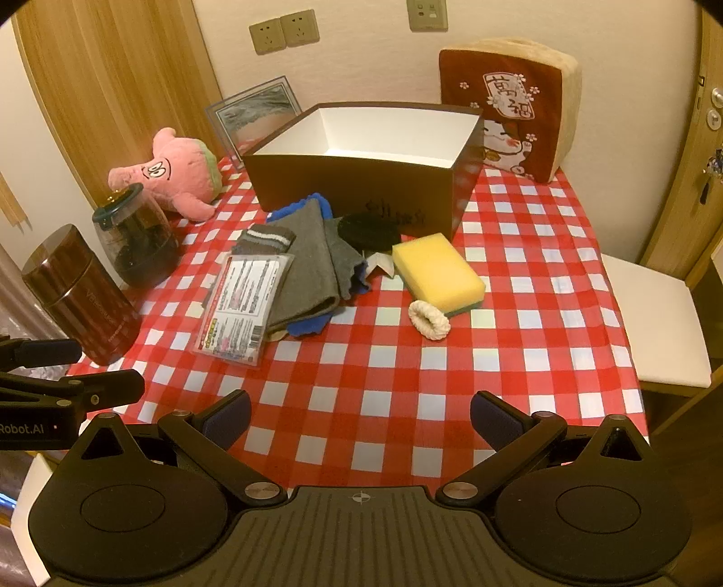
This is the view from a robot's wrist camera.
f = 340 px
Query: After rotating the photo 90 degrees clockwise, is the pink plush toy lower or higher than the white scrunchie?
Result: Higher.
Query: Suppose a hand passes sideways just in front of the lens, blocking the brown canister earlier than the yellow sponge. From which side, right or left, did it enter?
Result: Left.
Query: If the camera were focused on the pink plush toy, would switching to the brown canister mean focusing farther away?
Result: No.
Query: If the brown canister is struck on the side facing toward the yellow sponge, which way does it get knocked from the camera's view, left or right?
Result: Left.
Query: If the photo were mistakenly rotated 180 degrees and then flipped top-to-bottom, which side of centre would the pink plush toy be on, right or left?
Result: Right.
